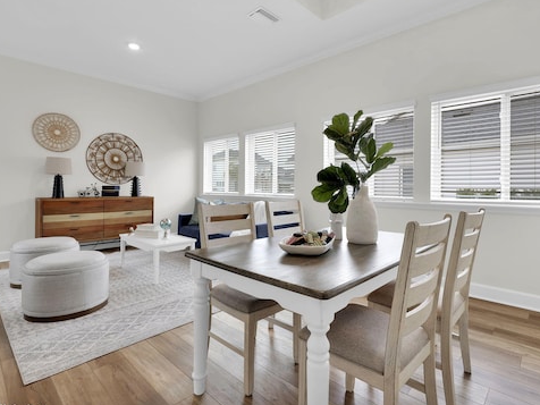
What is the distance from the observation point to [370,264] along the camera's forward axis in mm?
1257

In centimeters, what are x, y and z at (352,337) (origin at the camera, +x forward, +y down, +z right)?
(117, 52, 32)

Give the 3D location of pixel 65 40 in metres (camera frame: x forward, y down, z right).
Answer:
(3.71, -2.01, -2.51)

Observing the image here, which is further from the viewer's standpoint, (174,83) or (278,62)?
(174,83)

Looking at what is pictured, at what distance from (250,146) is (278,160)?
730 millimetres

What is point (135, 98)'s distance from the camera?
5.28 m

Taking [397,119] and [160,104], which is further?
[160,104]

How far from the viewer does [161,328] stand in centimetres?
228

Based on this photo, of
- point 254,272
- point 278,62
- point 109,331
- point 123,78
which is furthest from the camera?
point 123,78

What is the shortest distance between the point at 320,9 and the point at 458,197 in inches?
93.9

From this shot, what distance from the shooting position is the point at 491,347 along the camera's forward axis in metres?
1.94

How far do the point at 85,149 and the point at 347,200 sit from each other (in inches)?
182

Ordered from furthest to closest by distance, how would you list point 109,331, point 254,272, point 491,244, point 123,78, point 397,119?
point 123,78 → point 397,119 → point 491,244 → point 109,331 → point 254,272

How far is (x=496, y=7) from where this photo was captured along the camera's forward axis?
2518mm

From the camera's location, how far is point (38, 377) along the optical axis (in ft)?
5.65

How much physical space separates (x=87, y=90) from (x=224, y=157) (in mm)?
2379

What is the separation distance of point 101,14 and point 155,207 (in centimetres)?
325

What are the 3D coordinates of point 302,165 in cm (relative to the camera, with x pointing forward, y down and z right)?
(416, -53, 46)

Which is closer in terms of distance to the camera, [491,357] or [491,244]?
[491,357]

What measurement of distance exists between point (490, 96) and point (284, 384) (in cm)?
294

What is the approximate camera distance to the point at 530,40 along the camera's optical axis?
238 cm

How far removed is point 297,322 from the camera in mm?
1792

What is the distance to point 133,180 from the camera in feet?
16.9
